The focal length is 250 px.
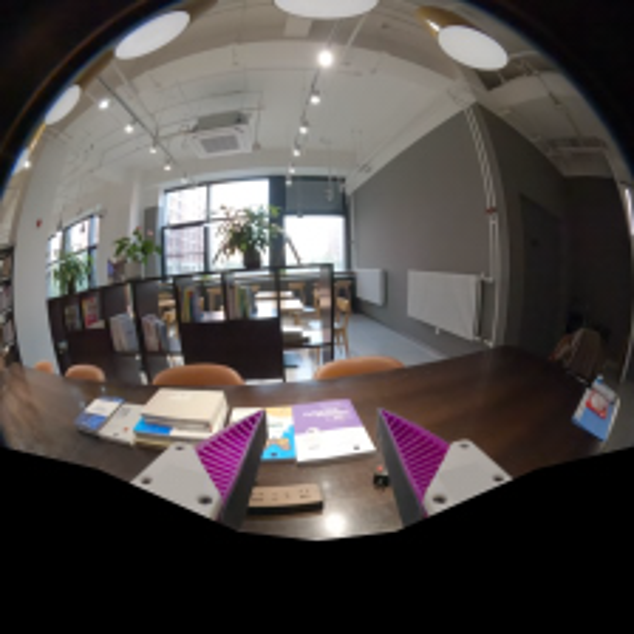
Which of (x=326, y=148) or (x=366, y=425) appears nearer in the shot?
(x=366, y=425)

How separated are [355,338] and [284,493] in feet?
12.883

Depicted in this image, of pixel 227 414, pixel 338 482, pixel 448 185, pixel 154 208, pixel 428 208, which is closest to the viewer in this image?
pixel 338 482

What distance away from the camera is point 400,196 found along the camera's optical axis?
3.758 metres

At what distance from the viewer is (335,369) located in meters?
1.041

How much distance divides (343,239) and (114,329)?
19.309ft

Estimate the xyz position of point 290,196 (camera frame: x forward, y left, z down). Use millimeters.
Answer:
(6042, 729, -3182)

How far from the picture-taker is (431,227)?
3076 mm

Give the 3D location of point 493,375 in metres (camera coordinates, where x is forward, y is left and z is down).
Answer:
(0.864, -0.779, 0.260)

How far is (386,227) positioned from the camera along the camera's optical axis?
440.7 cm

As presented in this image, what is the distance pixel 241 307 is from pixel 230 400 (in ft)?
3.371

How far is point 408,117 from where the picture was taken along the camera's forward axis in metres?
2.887

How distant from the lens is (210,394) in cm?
67.9

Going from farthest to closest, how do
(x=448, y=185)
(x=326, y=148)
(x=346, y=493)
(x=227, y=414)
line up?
(x=326, y=148)
(x=448, y=185)
(x=227, y=414)
(x=346, y=493)

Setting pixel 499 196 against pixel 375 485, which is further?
pixel 499 196

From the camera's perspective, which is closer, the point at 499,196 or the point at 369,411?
the point at 369,411

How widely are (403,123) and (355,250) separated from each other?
11.719ft

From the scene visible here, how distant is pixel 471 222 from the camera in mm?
2283

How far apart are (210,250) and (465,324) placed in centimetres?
588.3

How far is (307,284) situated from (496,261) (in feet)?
14.561

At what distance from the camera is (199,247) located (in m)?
5.787

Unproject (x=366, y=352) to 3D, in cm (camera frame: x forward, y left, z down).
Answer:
(360.5, -72.7, 53.5)

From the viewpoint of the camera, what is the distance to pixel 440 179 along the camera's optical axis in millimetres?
2665
